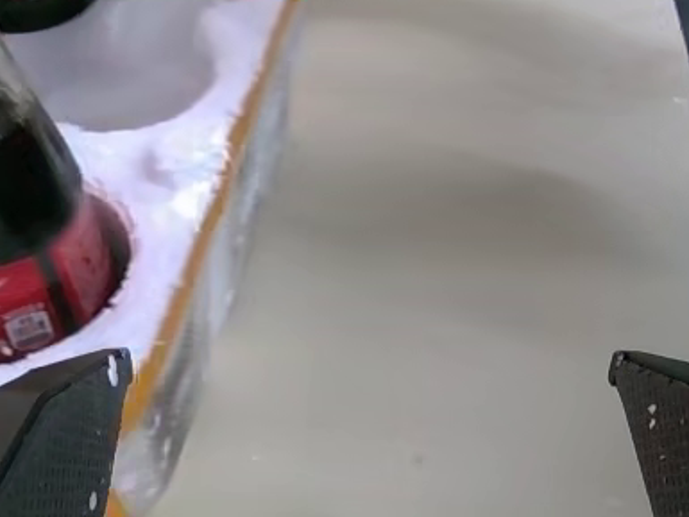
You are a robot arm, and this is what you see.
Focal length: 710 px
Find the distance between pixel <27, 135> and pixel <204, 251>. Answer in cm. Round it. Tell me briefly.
The 3D distance between pixel <27, 135> and pixel <204, 251> comes to 5 cm.
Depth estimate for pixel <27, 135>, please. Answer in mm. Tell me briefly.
Along the camera's viewing axis, pixel <27, 135> is 146 mm out.
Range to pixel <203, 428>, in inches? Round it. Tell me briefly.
Looking through the camera, pixel <203, 428> is about 10 in away.
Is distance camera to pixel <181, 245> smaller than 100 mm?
No
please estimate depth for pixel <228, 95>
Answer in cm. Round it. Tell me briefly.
Looking through the camera, pixel <228, 95> is about 22 cm away.
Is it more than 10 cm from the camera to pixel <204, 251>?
Yes
